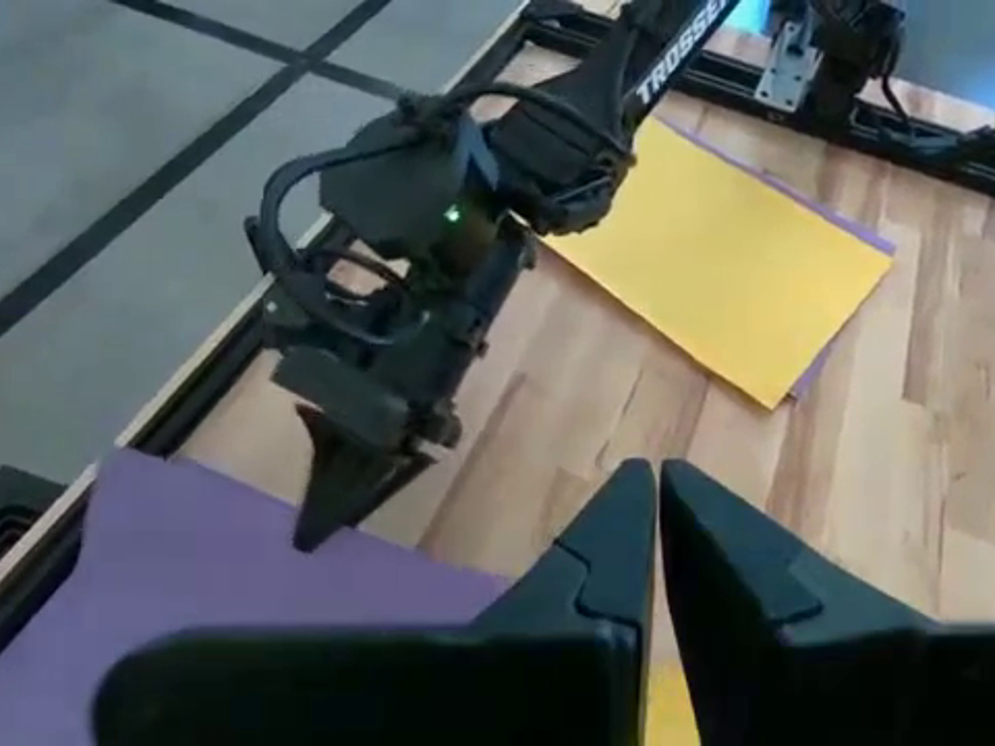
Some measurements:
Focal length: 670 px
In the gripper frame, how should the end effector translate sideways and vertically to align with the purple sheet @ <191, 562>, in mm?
left 276 mm and down 203 mm
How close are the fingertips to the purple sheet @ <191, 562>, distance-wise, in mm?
435 mm
